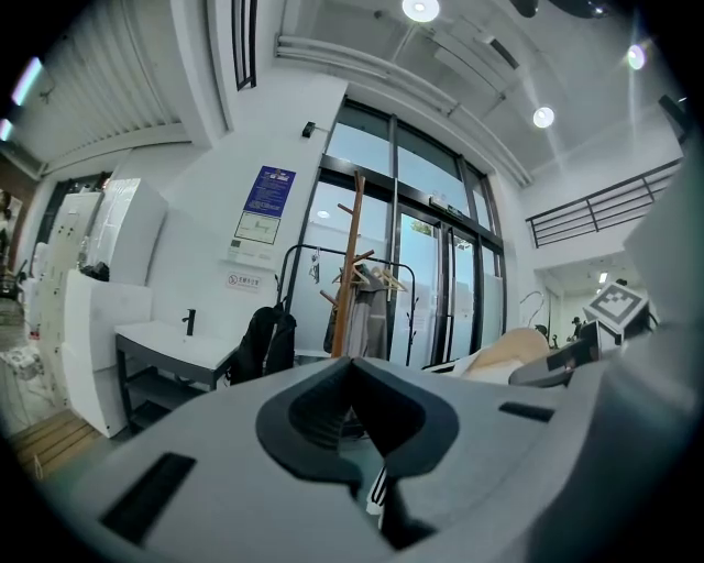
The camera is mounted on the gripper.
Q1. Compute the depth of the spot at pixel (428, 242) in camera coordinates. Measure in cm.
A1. 200.2 cm

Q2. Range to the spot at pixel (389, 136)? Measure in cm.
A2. 215.6 cm

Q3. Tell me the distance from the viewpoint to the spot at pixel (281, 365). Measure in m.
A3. 0.829 m

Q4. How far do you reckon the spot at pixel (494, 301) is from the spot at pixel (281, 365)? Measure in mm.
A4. 3251 mm

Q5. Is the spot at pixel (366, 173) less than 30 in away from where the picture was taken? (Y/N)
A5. N

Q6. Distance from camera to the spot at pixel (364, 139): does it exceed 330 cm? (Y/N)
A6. N

